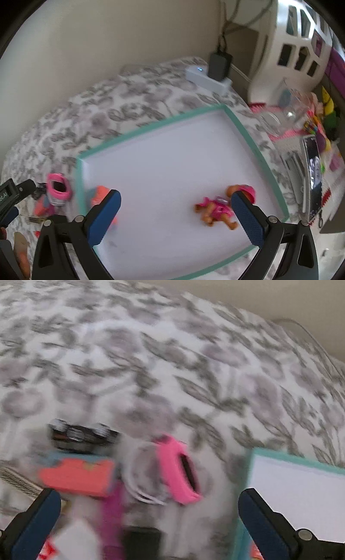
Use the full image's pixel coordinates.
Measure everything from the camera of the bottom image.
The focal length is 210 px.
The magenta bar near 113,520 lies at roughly 167 millimeters from the camera.
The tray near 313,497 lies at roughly 221 millimeters from the camera.
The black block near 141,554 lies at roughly 142 millimeters from the camera.
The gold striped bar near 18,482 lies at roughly 164 millimeters from the camera.
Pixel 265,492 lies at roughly 216 millimeters from the camera.
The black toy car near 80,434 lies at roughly 187 millimeters from the camera.
